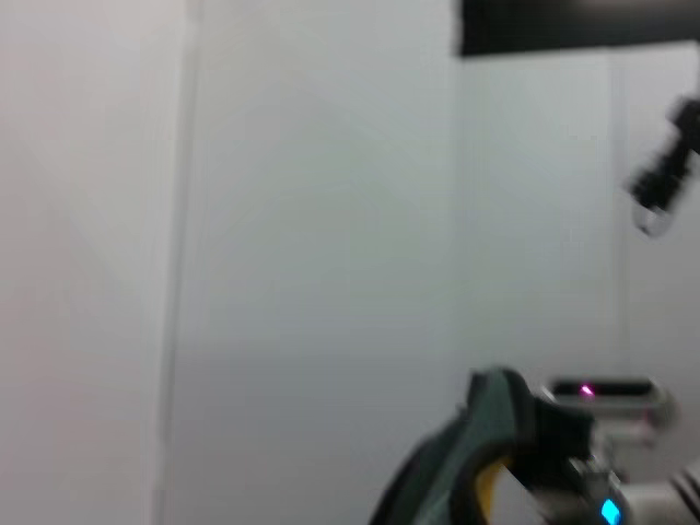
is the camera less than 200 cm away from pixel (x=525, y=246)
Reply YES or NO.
YES.
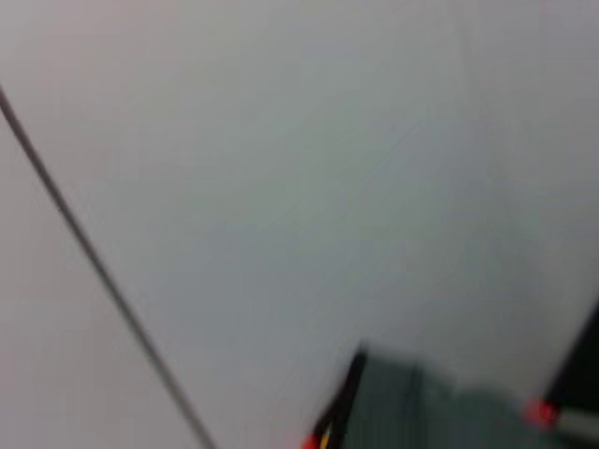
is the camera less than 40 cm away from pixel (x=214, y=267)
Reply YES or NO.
YES.
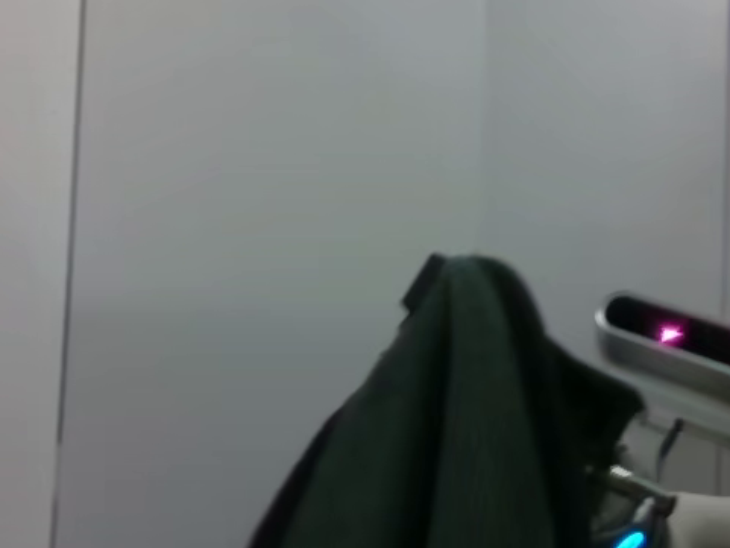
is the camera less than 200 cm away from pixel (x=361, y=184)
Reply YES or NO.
YES.
